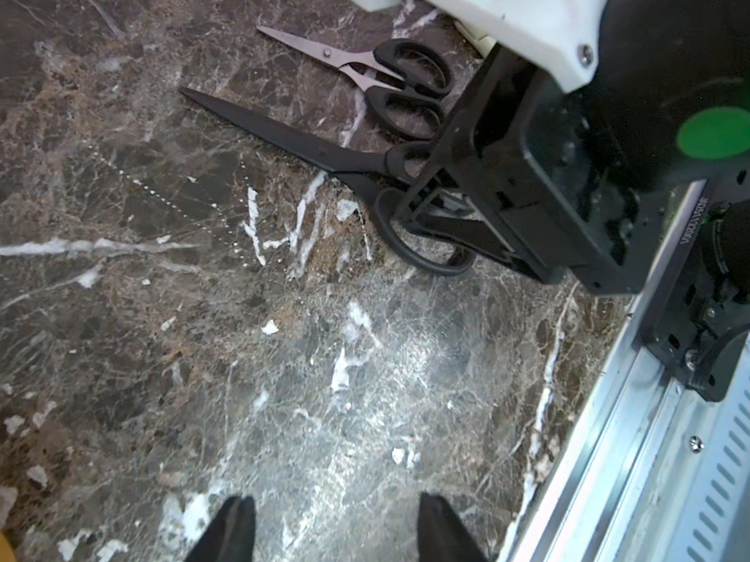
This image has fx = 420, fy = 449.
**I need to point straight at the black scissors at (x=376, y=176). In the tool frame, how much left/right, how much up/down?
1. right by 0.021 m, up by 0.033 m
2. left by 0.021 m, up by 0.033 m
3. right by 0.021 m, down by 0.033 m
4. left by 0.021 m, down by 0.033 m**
1

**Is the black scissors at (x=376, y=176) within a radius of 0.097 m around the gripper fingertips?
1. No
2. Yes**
1

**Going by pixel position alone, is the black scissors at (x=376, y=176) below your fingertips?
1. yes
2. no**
2

